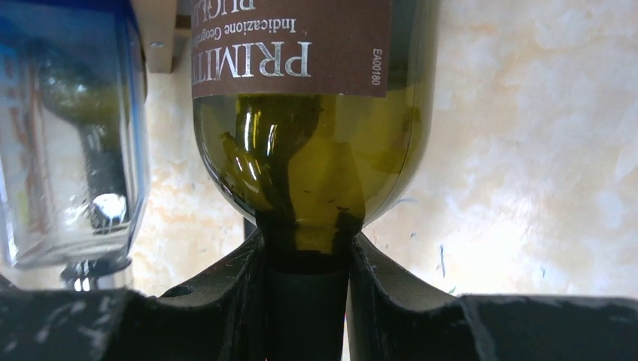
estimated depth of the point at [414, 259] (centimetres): 25.9
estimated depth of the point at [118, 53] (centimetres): 15.5
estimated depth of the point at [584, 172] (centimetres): 20.9
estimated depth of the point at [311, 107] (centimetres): 9.0
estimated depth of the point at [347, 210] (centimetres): 10.5
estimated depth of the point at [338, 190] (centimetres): 10.0
